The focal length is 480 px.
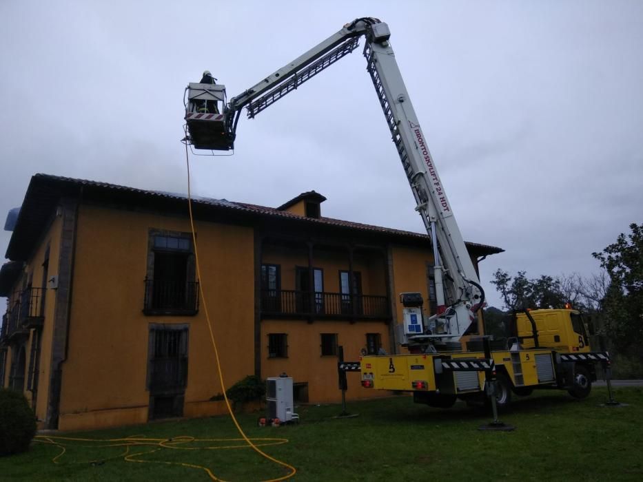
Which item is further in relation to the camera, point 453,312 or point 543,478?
point 453,312

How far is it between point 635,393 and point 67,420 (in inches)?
687

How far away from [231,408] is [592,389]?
13557mm

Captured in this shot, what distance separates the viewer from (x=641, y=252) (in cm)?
1922

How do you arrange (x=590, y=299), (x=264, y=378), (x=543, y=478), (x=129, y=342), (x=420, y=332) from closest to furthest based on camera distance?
(x=543, y=478) → (x=420, y=332) → (x=129, y=342) → (x=264, y=378) → (x=590, y=299)

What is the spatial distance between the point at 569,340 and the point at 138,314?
13.6 m

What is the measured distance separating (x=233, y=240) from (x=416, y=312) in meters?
8.26

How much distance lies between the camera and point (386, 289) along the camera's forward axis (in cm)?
2266

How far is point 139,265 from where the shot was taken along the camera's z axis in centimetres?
1581

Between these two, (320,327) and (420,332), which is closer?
(420,332)

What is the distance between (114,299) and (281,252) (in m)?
7.66

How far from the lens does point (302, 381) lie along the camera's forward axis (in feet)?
61.9

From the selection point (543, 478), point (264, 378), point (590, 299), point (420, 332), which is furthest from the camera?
point (590, 299)

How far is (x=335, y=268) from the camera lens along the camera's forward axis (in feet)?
74.0

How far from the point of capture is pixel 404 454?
8125mm

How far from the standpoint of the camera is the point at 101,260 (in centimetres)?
1516

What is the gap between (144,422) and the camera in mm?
14719

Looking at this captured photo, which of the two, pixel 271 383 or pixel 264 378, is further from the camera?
pixel 264 378

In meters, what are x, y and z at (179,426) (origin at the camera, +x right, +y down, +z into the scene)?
(-3.97, 5.19, 13.45)

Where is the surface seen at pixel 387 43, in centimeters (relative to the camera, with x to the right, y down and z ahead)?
(199, -594, 1447)

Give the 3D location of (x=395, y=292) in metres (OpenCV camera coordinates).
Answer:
(3.47, 2.45, 22.64)

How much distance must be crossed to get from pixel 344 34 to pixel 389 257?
11251 millimetres

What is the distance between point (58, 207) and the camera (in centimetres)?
1536
